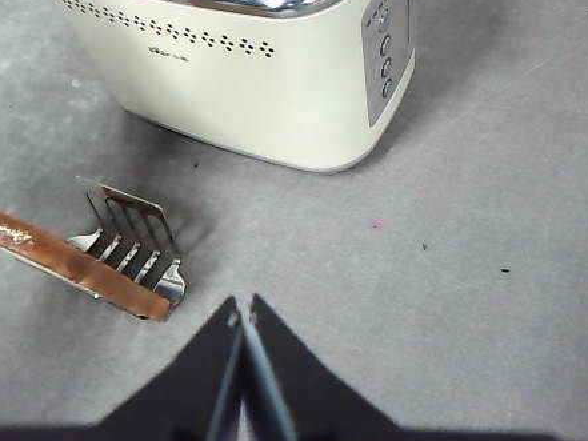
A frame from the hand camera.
How much left-right adjustment before the fingers are lined up with the toaster at x=238, y=7?
Left: 0.4 centimeters.
Measured only along the gripper's pointing direction, how far away from the fingertips is the toaster at x=238, y=7?
A: 23.9 centimeters B: 14.4 centimeters
A
In the gripper's camera frame: up or down to point at the toaster at x=238, y=7?
A: up B: down
A
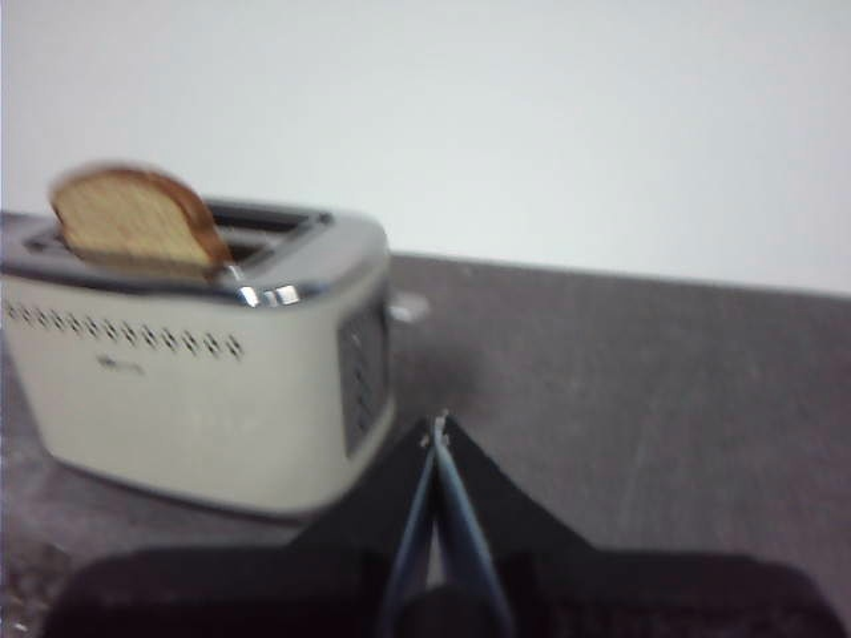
How much left-right adjustment before the fingers are lined up with the bread at x=120, y=213?
A: right: 18.2 centimeters B: left: 18.2 centimeters
B
Measured only along the gripper's pointing direction, how far away from the fingertips is the bread at x=120, y=213?
A: 24.1 centimeters B: 45.8 centimeters
A
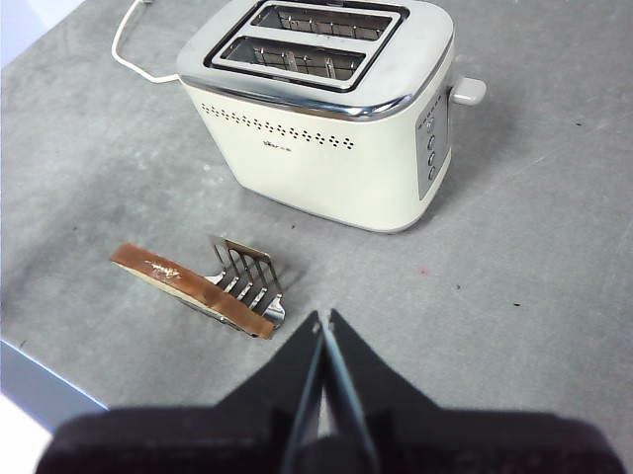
How much left-right adjustment before the fingers are lined up with the toaster at x=321, y=99?
Left: 0.2 centimeters.
Measured only along the gripper's pointing direction, how far away from the fingertips is the toaster at x=321, y=99?
A: 25.9 centimeters B: 48.2 centimeters C: 89.8 centimeters D: 13.9 centimeters
A
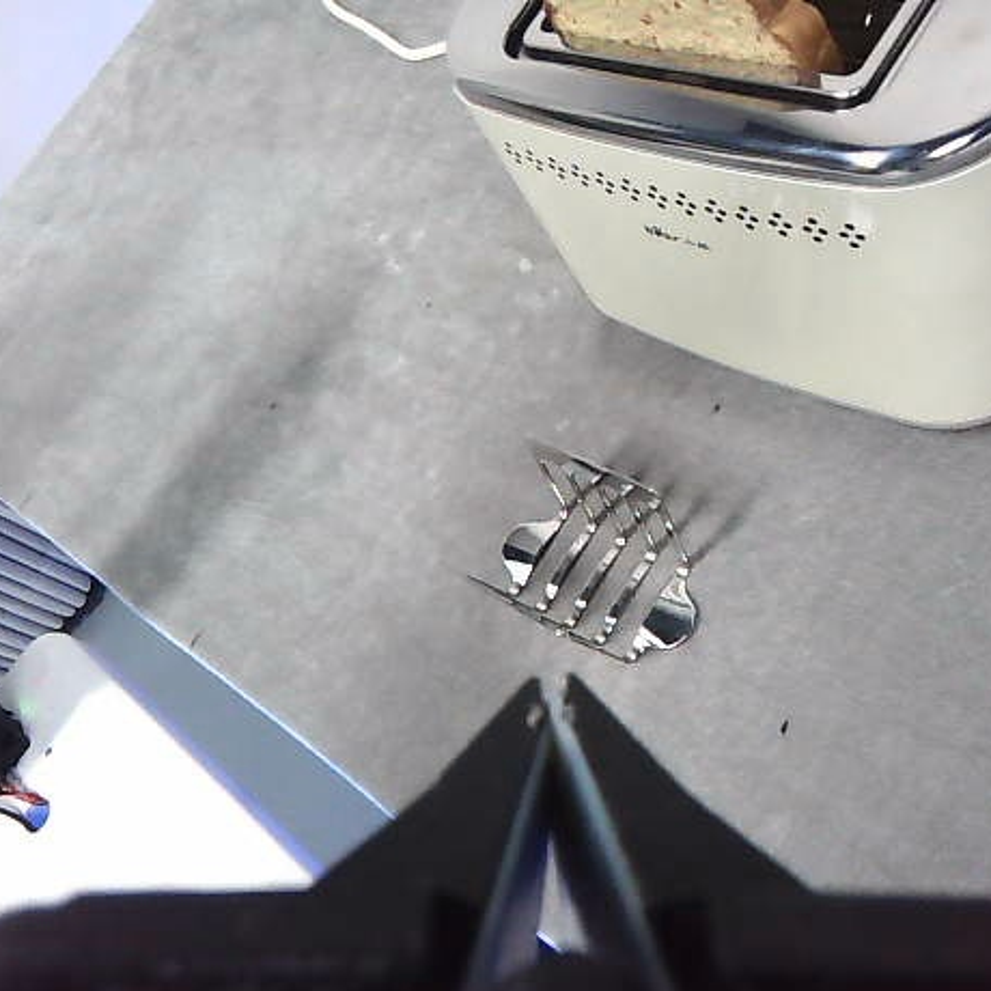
How much left-right adjustment before the fingers are lined up with the bread at x=774, y=42?
A: left: 6.9 centimeters B: right: 6.9 centimeters
B
Measured only along the gripper's pointing direction, how far away from the fingertips is the toaster at x=892, y=235?
A: 10.0 centimeters B: 21.9 centimeters C: 48.2 centimeters D: 4.5 centimeters
B
